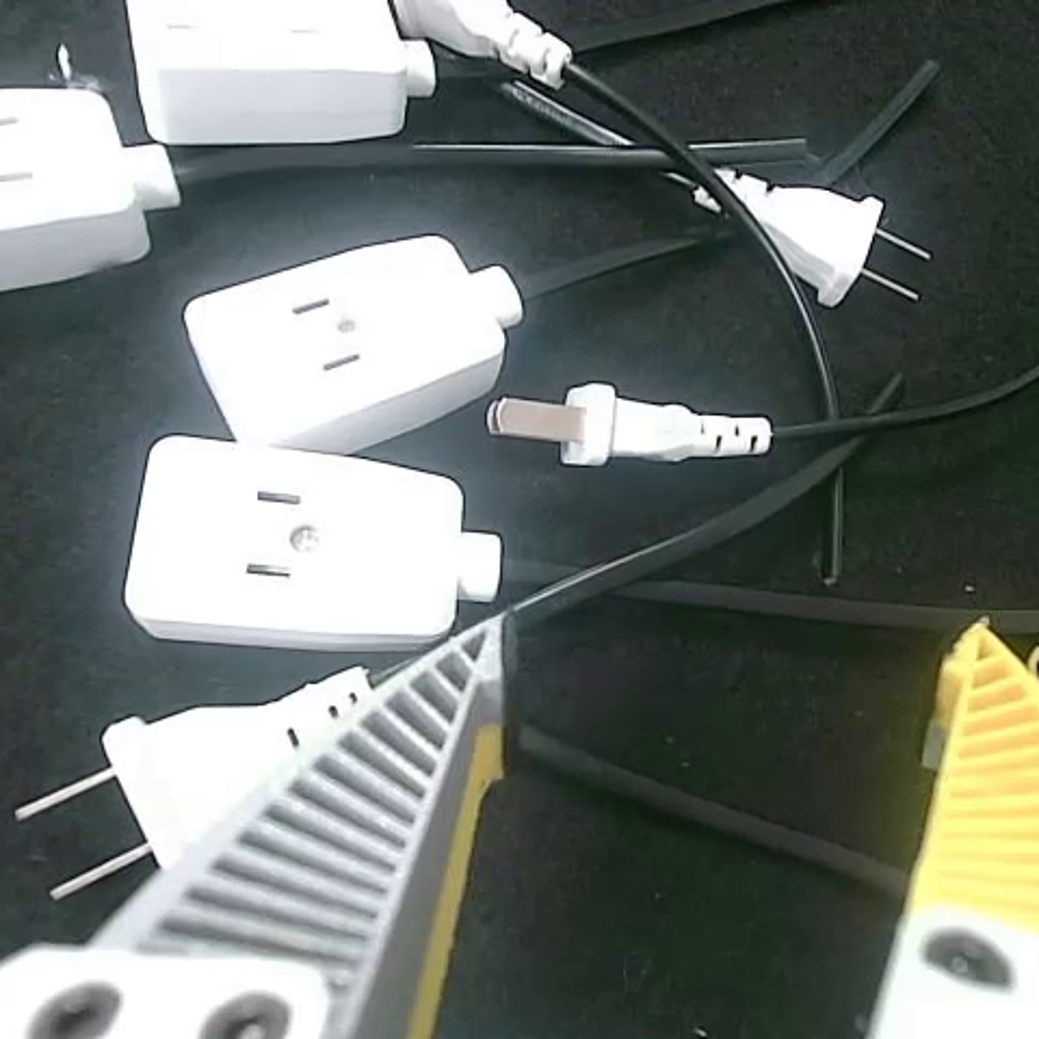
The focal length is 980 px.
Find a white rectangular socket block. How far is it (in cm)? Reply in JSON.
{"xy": [265, 546], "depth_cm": 15.4}
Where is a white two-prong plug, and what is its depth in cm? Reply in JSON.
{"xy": [598, 427], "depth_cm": 17.1}
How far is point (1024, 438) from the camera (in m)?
0.21
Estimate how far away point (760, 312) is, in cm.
21.1
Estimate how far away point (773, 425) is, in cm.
19.0
